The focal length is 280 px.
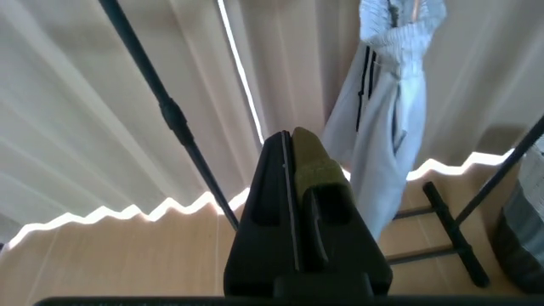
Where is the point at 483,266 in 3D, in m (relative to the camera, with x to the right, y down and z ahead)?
(0.768, 0.408, 0.964)

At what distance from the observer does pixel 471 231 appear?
3.404 ft

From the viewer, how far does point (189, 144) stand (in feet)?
1.661

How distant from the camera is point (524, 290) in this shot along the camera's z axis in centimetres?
88.2

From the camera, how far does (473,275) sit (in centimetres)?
94.5

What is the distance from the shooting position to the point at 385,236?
109.9 centimetres

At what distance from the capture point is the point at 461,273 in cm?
97.3

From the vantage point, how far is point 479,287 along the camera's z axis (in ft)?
3.061

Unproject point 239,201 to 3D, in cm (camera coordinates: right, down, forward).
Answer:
(-12.6, 21.0, 117.7)

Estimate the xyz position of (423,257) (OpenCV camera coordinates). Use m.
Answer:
(0.585, 0.395, 1.021)

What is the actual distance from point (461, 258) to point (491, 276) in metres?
0.098

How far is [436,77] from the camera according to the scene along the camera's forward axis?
2.283 feet

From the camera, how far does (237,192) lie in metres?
1.127
